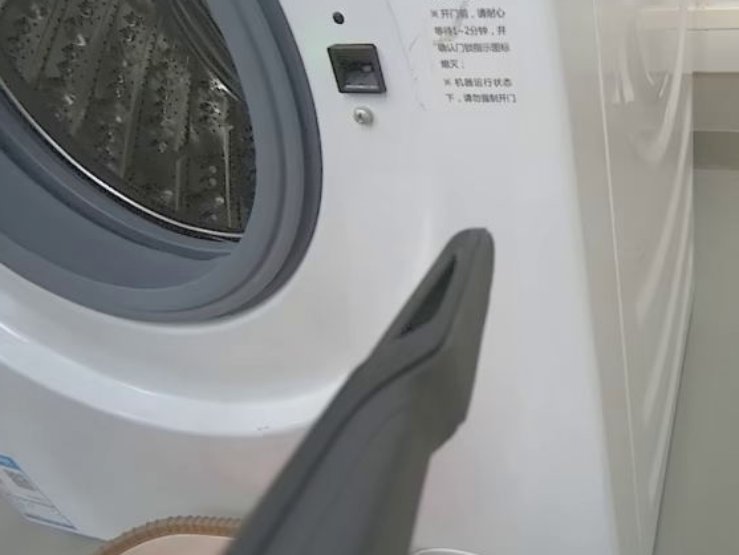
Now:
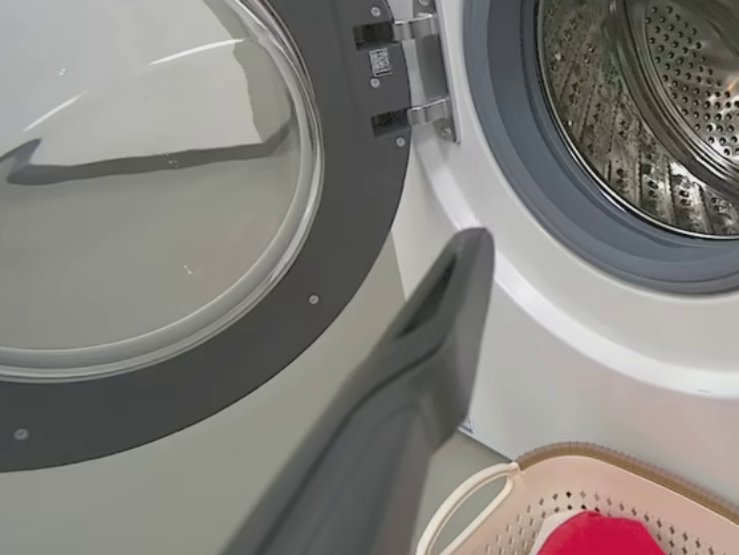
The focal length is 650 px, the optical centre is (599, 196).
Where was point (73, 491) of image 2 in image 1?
out of view
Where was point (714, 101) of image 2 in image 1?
hidden
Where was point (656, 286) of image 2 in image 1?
[174, 317]
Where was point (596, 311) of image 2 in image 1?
[129, 361]
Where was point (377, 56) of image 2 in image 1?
out of view
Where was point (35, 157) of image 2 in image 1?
out of view
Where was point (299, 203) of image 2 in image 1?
out of view
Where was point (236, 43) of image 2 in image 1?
out of view
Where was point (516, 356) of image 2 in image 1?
[64, 436]
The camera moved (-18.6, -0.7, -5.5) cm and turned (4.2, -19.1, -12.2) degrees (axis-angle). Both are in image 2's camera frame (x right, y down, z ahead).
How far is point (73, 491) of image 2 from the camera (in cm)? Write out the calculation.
Match in image 1: out of view, so can't triangulate
Depth ~ 75.4 cm
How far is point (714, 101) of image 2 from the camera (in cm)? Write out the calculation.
Match in image 1: hidden, so can't triangulate
Depth ~ 85.8 cm
